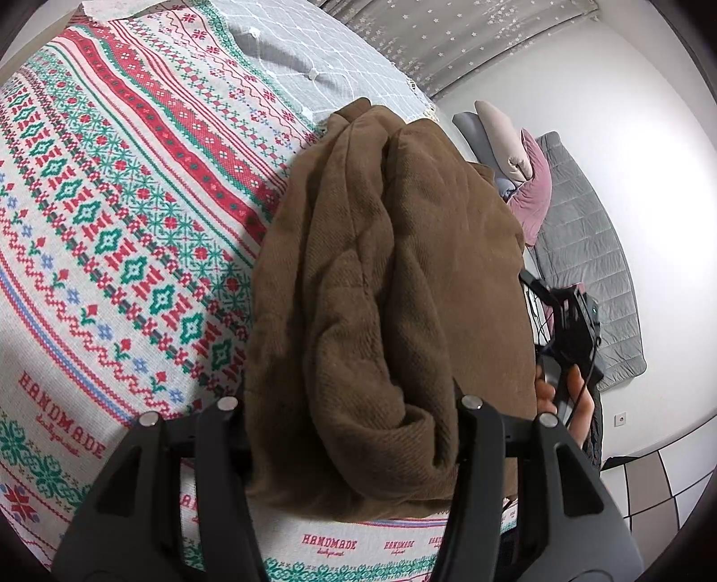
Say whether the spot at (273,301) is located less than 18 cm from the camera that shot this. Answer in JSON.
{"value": true}
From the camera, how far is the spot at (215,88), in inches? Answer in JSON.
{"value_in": 6.3}
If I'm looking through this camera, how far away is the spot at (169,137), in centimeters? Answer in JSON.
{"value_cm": 12.0}
